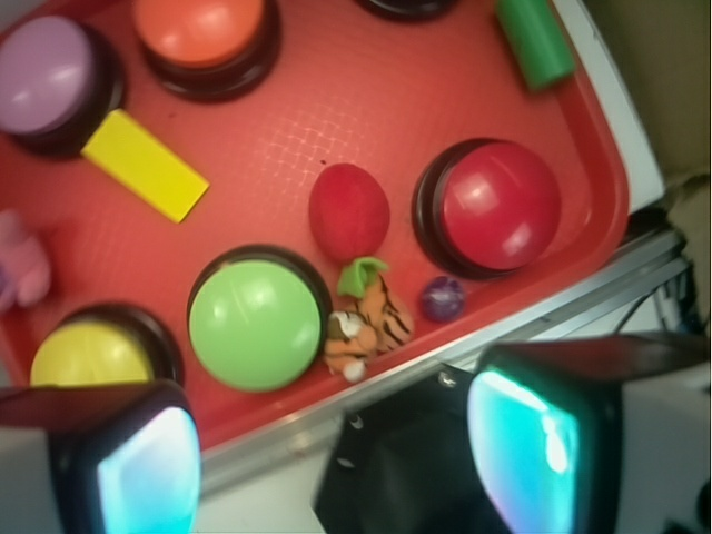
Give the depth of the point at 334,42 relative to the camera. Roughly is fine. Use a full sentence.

The estimated depth of the point at 334,42 from the camera is 9 in.

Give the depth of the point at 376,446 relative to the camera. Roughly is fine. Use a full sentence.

The estimated depth of the point at 376,446 from the camera is 8 in.

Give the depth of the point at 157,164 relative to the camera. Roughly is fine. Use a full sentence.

The estimated depth of the point at 157,164 from the camera is 9 in.

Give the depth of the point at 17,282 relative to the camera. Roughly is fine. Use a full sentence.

The estimated depth of the point at 17,282 from the camera is 8 in.

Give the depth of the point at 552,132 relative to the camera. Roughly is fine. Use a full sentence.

The estimated depth of the point at 552,132 from the camera is 9 in.

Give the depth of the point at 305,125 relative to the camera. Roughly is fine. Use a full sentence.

The estimated depth of the point at 305,125 from the camera is 9 in.

